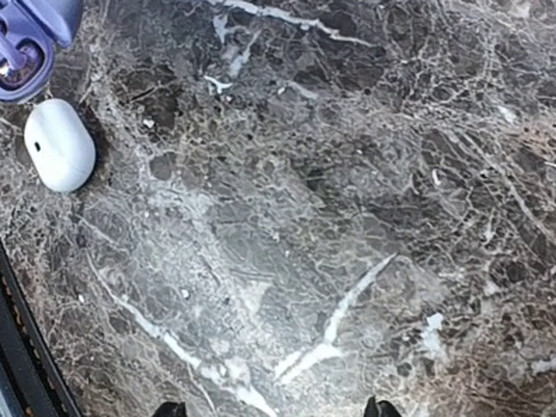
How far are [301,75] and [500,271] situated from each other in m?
0.126

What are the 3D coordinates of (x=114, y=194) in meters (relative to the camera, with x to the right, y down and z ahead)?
(-0.090, -0.007, 0.255)

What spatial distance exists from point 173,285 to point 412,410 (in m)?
0.124

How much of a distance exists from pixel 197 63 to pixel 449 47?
0.434 feet

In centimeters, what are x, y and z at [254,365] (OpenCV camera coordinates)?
(-1.0, 6.9, 20.4)

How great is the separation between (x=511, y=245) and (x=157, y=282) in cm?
16.3

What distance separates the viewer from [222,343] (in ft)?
0.694

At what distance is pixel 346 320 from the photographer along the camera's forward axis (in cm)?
19.2

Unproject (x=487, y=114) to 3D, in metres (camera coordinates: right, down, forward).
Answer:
(0.087, -0.038, 0.184)

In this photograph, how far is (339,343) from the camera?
191 millimetres

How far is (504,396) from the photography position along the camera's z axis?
6.31 inches

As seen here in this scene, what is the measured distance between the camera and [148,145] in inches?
9.92

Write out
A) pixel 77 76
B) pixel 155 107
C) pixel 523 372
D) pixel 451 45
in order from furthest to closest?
pixel 77 76 → pixel 155 107 → pixel 451 45 → pixel 523 372

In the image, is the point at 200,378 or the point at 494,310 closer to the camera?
the point at 494,310

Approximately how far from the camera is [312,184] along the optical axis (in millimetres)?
209

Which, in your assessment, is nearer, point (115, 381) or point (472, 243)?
point (472, 243)

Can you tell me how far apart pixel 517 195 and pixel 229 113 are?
14.0 centimetres

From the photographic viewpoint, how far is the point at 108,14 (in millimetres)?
293

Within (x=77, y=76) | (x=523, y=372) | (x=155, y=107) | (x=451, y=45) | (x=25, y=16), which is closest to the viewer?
(x=25, y=16)

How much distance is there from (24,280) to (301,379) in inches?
7.46

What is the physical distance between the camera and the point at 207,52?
24.9cm

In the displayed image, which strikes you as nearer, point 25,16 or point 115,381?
point 25,16

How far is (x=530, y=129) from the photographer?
0.175 m
